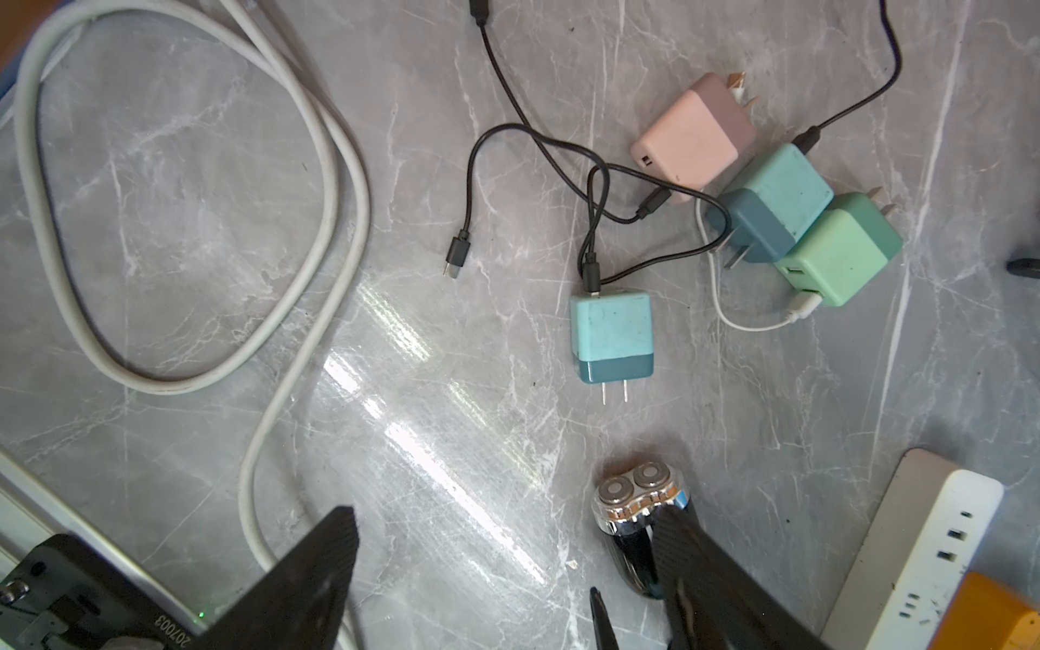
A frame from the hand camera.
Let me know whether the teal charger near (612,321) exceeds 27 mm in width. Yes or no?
Yes
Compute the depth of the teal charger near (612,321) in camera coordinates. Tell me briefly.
Maybe 195 mm.
